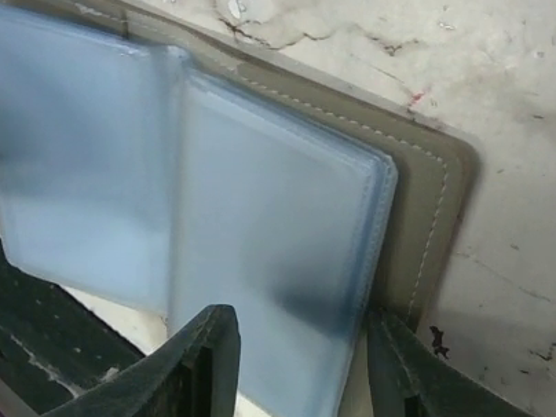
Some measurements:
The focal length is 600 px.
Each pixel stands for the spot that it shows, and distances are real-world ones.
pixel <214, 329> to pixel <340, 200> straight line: 1.6in
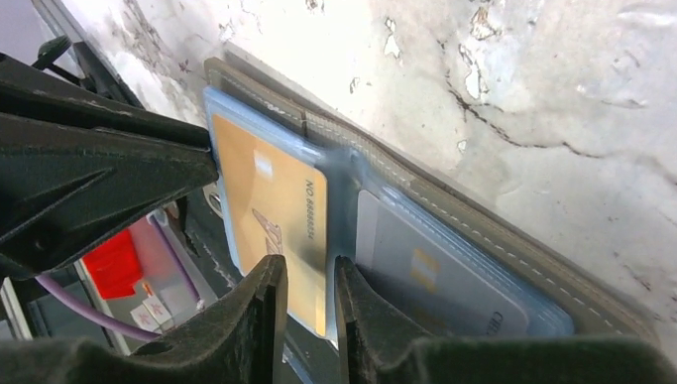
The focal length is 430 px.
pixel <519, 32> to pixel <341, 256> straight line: 3.3in
